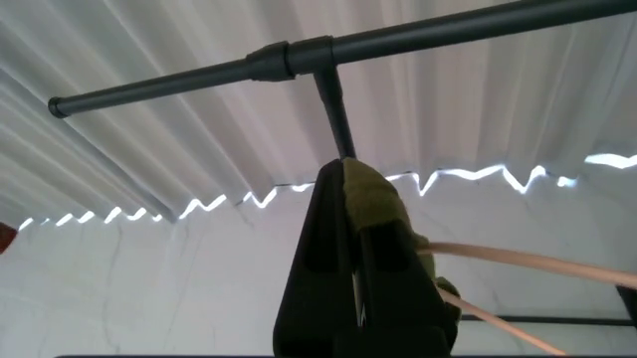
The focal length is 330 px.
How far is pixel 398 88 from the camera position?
1094 mm

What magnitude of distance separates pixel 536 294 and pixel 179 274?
1461mm

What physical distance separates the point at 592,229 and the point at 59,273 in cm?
246.2

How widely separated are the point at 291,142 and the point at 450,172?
714 millimetres

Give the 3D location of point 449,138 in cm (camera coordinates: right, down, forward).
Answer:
(53.1, -17.1, 127.6)

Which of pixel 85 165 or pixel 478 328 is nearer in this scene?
pixel 478 328

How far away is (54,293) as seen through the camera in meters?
1.631

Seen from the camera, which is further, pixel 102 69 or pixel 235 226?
pixel 235 226

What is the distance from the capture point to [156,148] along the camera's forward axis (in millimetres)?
1373

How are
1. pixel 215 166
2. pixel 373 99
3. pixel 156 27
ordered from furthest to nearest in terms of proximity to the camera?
pixel 215 166 > pixel 373 99 > pixel 156 27

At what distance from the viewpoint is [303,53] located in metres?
0.304

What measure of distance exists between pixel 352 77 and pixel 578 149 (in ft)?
2.819

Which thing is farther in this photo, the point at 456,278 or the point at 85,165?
the point at 85,165

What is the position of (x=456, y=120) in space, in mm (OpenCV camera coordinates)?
(524, -228, 1195)

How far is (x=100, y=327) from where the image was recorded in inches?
57.02

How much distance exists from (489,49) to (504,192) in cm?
65.0

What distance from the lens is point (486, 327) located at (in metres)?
1.051

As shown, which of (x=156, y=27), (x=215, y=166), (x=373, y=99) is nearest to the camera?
(x=156, y=27)

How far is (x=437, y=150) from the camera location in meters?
1.330

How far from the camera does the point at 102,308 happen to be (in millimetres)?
1503

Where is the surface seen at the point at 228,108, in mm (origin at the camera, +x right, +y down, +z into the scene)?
(-346, -288, 1267)

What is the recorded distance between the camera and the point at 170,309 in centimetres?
141.4

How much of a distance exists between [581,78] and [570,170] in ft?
1.371
